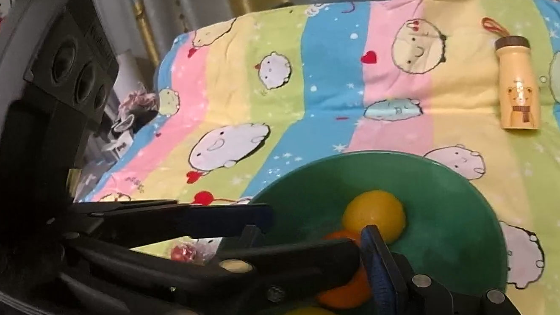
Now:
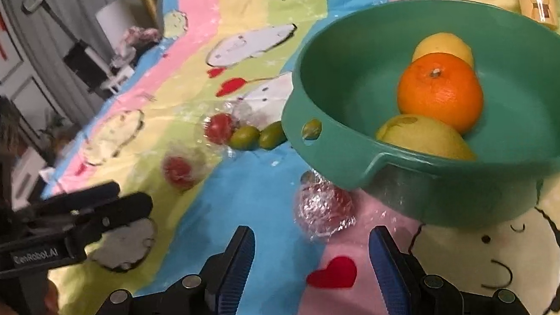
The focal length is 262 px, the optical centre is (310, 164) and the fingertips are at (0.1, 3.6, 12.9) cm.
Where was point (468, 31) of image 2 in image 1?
[409, 186]
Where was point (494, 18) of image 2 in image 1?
[435, 176]
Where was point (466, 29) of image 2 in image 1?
[407, 183]
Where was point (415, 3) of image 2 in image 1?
[363, 156]
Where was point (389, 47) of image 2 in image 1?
[329, 198]
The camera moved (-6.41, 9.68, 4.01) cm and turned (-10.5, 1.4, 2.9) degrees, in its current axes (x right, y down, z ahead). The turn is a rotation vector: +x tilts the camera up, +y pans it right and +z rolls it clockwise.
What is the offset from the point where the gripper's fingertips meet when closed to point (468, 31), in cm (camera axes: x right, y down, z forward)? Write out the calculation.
Same point in image 1: (409, 186)
Lens distortion: too large to triangulate
Depth by eye ≈ 18.7 cm
Right of the camera ≈ 14.6 cm
Down from the camera ≈ -12.2 cm
Offset = (right, down, depth) − fingertips = (14.6, -12.2, 18.7) − (0.1, 3.6, 12.9) = (14.5, -15.8, 5.8) cm
Is that point where the fingertips would close? no
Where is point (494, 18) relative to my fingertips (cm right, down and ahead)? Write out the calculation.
Same point in image 1: (435, 176)
Lens distortion: too large to triangulate
Depth by eye ≈ 16.2 cm
Right of the camera ≈ 16.3 cm
Down from the camera ≈ -12.9 cm
Offset = (right, down, depth) − fingertips = (16.3, -12.9, 16.2) − (0.1, 3.6, 12.9) = (16.2, -16.5, 3.3) cm
Is that point where the fingertips would close? no
